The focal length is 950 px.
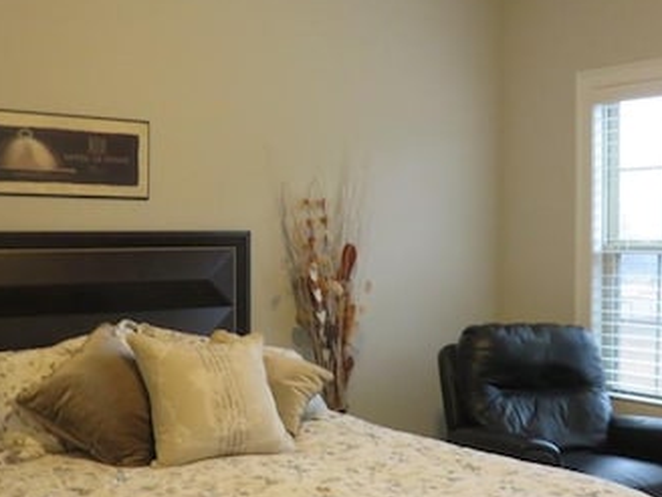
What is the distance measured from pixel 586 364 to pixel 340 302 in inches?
45.3

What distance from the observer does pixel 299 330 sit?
4306 millimetres

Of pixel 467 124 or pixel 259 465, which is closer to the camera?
pixel 259 465

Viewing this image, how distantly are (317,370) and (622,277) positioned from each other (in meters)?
2.00

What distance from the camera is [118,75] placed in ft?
12.4

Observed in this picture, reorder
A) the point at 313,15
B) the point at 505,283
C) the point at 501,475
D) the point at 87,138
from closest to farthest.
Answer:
the point at 501,475 → the point at 87,138 → the point at 313,15 → the point at 505,283

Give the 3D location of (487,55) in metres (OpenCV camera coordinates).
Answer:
(0.82, -1.02, 5.10)

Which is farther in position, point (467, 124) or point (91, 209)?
point (467, 124)

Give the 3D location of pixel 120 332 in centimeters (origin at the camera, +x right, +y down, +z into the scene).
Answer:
(-72, 29, 321)

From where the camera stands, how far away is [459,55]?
4.97 metres

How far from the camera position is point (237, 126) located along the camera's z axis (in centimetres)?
413

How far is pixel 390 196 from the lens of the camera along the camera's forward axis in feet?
15.4

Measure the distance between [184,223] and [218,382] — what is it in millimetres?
1187

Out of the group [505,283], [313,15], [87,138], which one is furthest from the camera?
[505,283]

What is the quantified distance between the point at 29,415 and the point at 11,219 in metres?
0.93

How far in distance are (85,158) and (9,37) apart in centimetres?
53

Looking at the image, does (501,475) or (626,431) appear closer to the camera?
(501,475)

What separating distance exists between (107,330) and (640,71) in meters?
2.81

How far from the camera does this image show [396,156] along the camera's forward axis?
15.5ft

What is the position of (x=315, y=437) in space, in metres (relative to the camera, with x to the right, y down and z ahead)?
(-0.05, 0.63, 3.15)

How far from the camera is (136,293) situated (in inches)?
146

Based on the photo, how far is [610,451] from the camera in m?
4.15

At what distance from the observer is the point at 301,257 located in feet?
14.1
